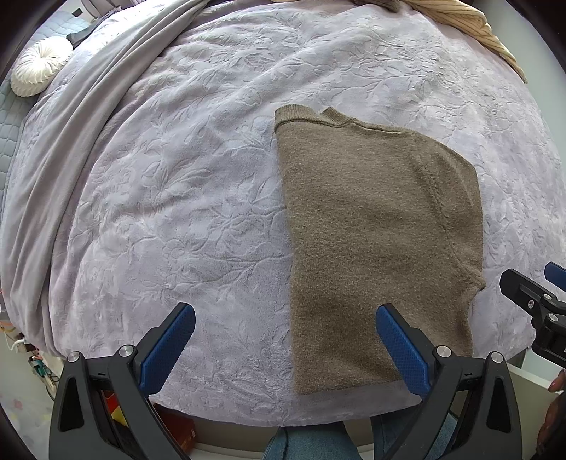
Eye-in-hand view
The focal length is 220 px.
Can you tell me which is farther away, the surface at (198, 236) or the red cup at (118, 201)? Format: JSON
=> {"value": null}
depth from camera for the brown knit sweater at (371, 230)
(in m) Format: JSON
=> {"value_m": 0.179}
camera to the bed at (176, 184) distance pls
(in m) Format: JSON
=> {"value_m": 0.239}
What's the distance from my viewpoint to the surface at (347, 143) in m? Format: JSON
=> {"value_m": 0.203}
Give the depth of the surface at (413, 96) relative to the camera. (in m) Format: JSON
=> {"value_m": 0.231}
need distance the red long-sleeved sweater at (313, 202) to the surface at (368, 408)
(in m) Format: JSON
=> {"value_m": null}
